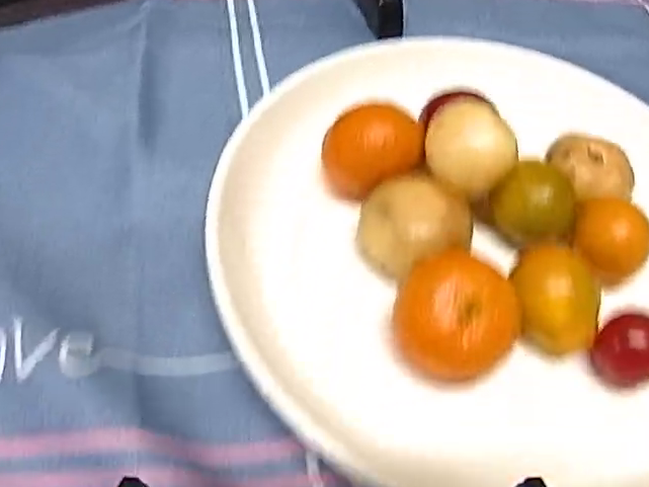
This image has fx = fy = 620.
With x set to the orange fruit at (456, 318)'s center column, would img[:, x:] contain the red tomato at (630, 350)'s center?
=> Yes
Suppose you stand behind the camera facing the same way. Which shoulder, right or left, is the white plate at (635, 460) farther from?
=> Left
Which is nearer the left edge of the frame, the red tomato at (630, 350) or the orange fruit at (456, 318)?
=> The orange fruit
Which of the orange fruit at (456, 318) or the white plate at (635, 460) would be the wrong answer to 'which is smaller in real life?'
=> The white plate
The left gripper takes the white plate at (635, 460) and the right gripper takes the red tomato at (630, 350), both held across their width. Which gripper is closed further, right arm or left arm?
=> Right arm
